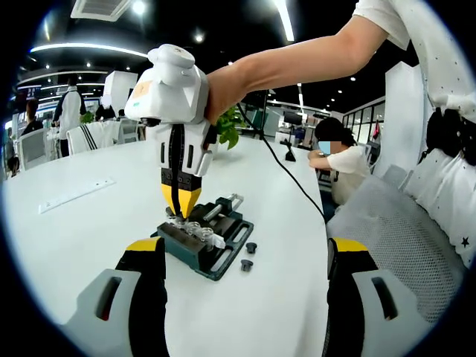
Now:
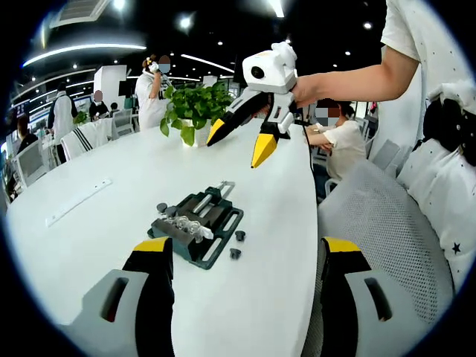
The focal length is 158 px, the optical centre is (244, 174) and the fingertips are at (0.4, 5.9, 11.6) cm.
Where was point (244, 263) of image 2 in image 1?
[255, 275]
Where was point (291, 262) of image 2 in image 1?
[303, 276]
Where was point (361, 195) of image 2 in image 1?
[369, 209]
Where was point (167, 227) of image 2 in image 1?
[175, 231]
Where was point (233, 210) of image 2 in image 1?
[243, 222]
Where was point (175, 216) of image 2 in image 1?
[185, 221]
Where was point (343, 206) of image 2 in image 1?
[351, 221]
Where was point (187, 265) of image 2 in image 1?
[194, 275]
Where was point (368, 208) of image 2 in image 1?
[376, 221]
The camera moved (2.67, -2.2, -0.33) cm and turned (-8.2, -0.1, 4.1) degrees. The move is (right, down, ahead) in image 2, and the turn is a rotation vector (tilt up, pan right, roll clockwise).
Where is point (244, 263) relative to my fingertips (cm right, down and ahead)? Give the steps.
In image 1: (255, 275)
Lens distortion: too large to triangulate
Depth by eye ≈ 22.3 cm
Right of the camera ≈ 0.0 cm
Down from the camera ≈ 14.1 cm
From the fingertips = (right, down, depth) - fingertips = (0.0, 14.1, 22.3) - (0.4, 5.9, 11.6) = (-0.4, 8.2, 10.7) cm
Between the fingers? no
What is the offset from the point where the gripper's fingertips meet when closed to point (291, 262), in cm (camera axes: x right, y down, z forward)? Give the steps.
In image 1: (303, 276)
Lens distortion: too large to triangulate
Depth by eye ≈ 22.5 cm
Right of the camera ≈ 7.8 cm
Down from the camera ≈ 14.6 cm
From the fingertips = (right, down, depth) - fingertips = (7.8, 14.6, 22.5) - (0.4, 5.9, 11.6) = (7.4, 8.7, 10.9) cm
Between the fingers? no
